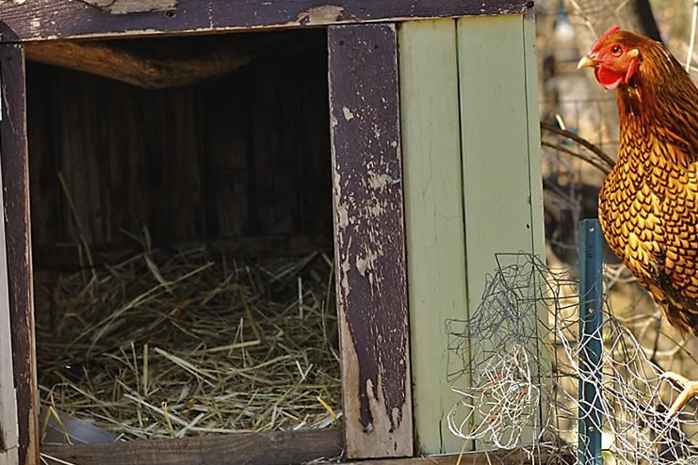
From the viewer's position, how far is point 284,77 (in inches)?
227

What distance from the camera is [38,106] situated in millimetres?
5476

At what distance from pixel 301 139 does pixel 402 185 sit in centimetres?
222

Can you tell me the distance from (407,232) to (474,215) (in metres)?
0.20

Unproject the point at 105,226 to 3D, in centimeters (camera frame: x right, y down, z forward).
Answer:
(-112, -3, 573)

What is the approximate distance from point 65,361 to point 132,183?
4.36 ft

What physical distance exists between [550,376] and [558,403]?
0.10 metres

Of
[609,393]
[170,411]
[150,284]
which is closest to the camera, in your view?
[609,393]

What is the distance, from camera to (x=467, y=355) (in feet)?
12.1

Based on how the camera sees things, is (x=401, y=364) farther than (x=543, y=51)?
No

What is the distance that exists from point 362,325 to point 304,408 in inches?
23.6

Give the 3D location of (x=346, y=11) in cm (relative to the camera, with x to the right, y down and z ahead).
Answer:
(-1, -63, 360)

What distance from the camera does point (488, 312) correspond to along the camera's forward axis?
3.62 metres

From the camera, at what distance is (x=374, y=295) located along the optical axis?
12.0 feet

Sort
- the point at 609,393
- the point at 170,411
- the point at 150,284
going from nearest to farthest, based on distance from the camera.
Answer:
the point at 609,393 → the point at 170,411 → the point at 150,284

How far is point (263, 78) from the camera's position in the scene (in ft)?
19.0

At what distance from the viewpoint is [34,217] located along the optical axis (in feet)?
18.0

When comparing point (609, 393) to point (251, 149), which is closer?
point (609, 393)

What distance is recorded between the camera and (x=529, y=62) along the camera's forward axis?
368 cm

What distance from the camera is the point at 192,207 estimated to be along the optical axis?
587cm

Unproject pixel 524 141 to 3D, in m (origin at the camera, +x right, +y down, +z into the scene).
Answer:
(0.51, -0.26, 3.66)

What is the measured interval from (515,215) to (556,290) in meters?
0.26
